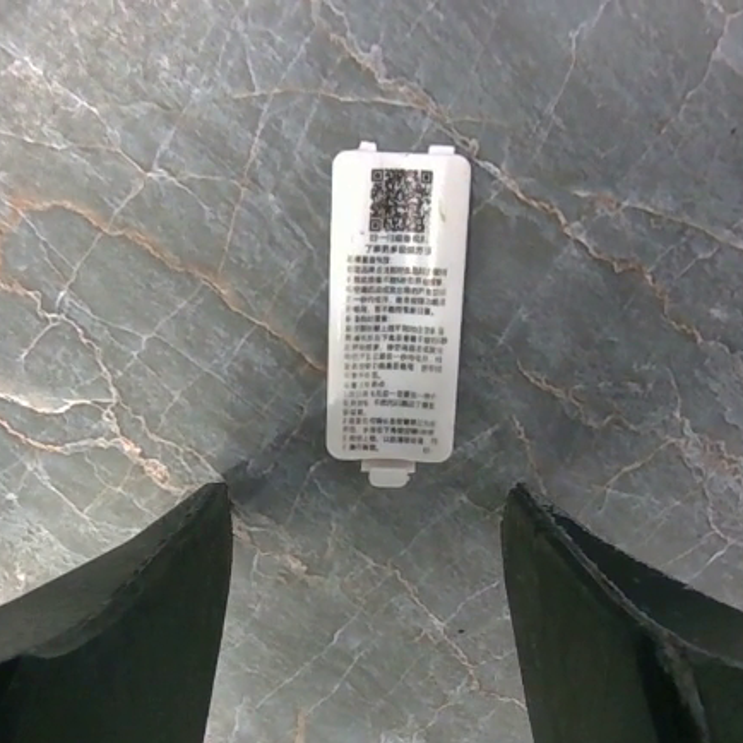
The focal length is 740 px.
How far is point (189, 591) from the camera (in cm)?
11.3
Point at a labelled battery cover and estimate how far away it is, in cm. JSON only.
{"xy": [401, 192], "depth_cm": 12.9}
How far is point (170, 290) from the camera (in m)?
0.137
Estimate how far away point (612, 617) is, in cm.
8.3
